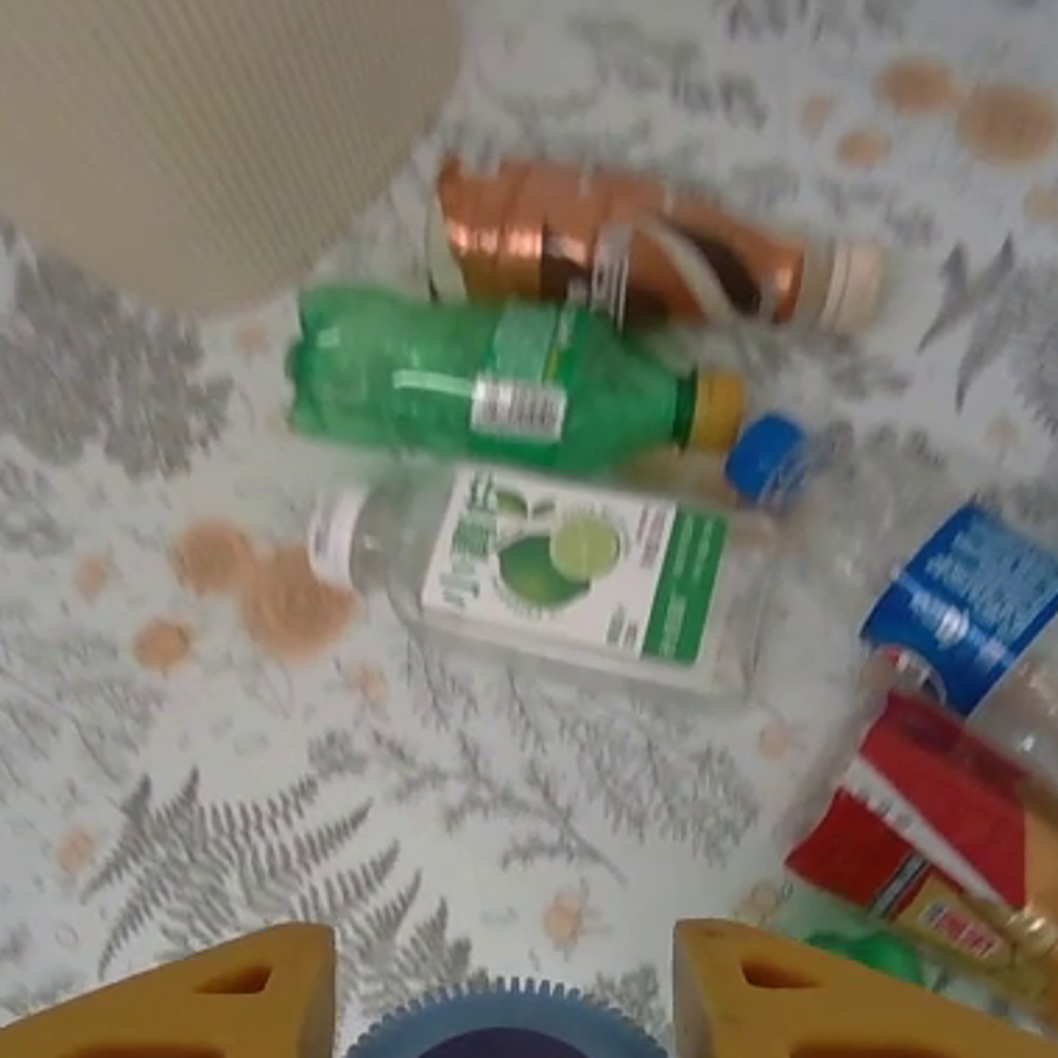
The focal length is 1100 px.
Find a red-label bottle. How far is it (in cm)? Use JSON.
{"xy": [1000, 875], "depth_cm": 29.1}
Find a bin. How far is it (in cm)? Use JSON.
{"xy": [135, 107], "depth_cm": 35.8}
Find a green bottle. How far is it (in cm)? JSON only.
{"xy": [484, 386], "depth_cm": 37.1}
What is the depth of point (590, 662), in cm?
35.5
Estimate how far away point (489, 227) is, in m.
0.39
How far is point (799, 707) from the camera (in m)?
0.38
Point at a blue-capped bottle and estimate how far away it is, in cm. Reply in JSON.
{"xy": [972, 609], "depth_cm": 32.1}
